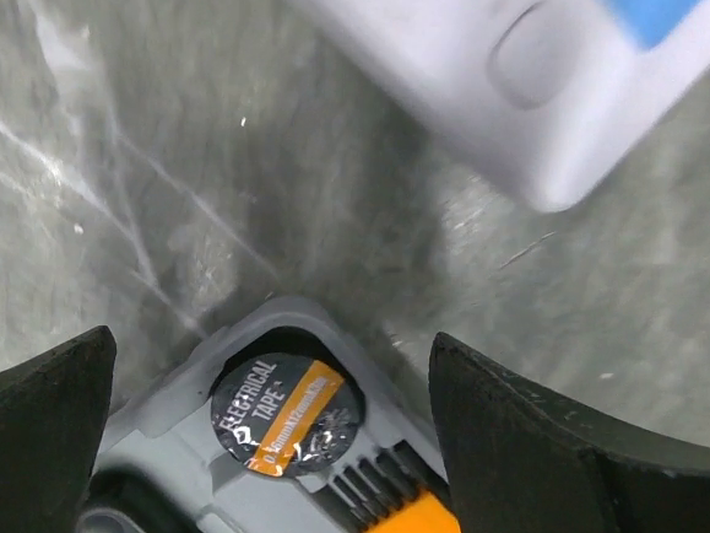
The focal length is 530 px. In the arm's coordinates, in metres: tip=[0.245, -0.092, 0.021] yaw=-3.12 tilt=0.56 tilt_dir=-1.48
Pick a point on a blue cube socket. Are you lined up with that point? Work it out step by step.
Blue cube socket: pixel (652, 16)
Spot straight below the gripper: (271, 340)
Gap right in the image ≈ 0.073 m
Gap up in the image ≈ 0.078 m
Image right, in the arm's axes = (cos(yaw), sin(yaw)) = (cos(-3.12), sin(-3.12)) = (-1.000, -0.022)
Image up, in the arm's axes = (-sin(yaw), cos(yaw)) = (0.022, -1.000)
Move = gap right × image right + gap up × image up = 0.073 × (-1.000, -0.022) + 0.078 × (0.022, -1.000) = (-0.071, -0.080) m
New position = tip + move = (0.245, -0.092) + (-0.071, -0.080) = (0.174, -0.172) m
Distance to move = √((-0.071)² + (-0.080)²) = 0.107 m
Lined up (within 0.02 m)? 0.107 ≥ 0.02, so no
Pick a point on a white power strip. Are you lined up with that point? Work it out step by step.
White power strip: pixel (537, 69)
Spot straight below the gripper: (271, 340)
Gap right in the image ≈ 0.053 m
Gap up in the image ≈ 0.070 m
Image right, in the arm's axes = (cos(yaw), sin(yaw)) = (cos(-3.12), sin(-3.12)) = (-1.000, -0.022)
Image up, in the arm's axes = (-sin(yaw), cos(yaw)) = (0.022, -1.000)
Move = gap right × image right + gap up × image up = 0.053 × (-1.000, -0.022) + 0.070 × (0.022, -1.000) = (-0.051, -0.071) m
New position = tip + move = (0.245, -0.092) + (-0.051, -0.071) = (0.194, -0.163) m
Distance to move = √((-0.051)² + (-0.071)²) = 0.087 m
Lined up (within 0.02 m)? 0.087 ≥ 0.02, so no
